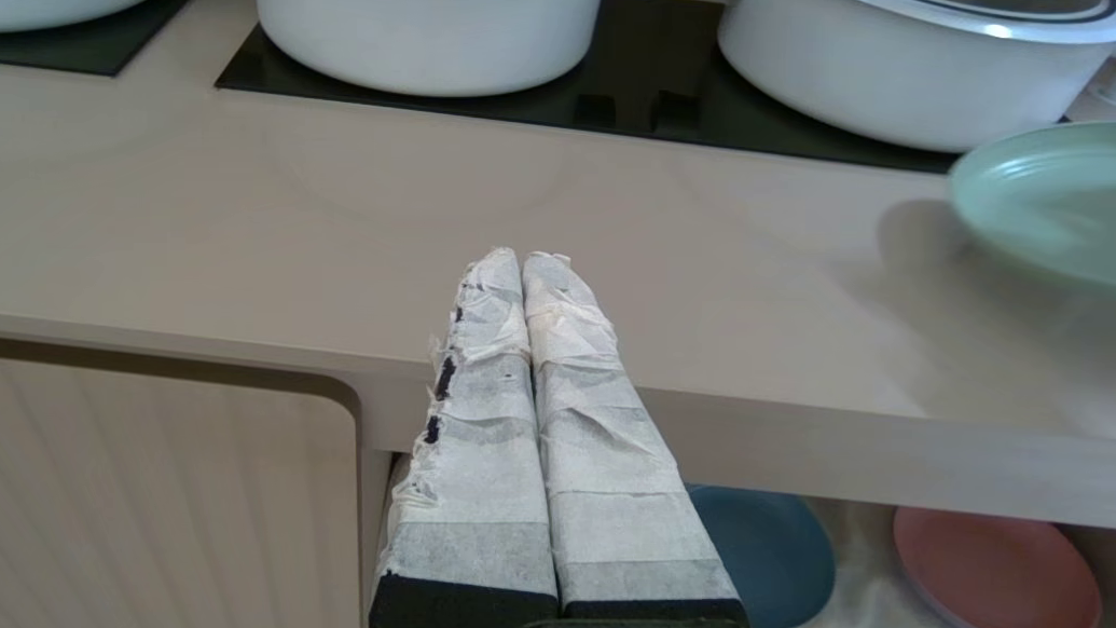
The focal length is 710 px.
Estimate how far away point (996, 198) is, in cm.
47.7
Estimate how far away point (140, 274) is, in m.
0.401
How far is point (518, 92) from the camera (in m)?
0.606
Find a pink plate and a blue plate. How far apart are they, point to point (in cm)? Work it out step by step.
Pink plate: at (994, 578), depth ~ 77.2 cm
Blue plate: at (768, 558), depth ~ 77.5 cm
Gap across the image ~ 25.1 cm
Depth gap = 77.5 - 77.2 = 0.3 cm
Straight-line distance = sqrt(gap across the image**2 + depth gap**2) = sqrt(25.1**2 + 0.3**2) = 25.1 cm
